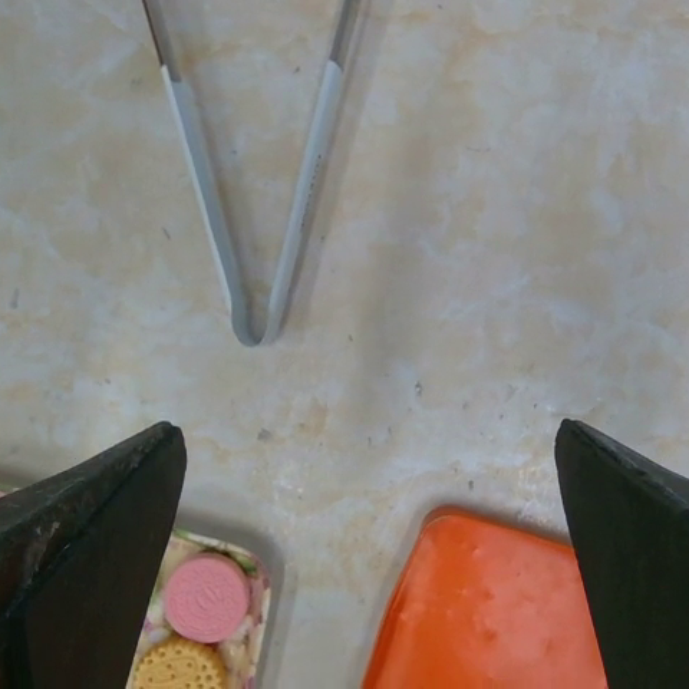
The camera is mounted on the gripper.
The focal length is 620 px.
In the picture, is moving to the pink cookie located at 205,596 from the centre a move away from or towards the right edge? away from
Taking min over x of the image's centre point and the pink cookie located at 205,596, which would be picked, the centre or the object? the object
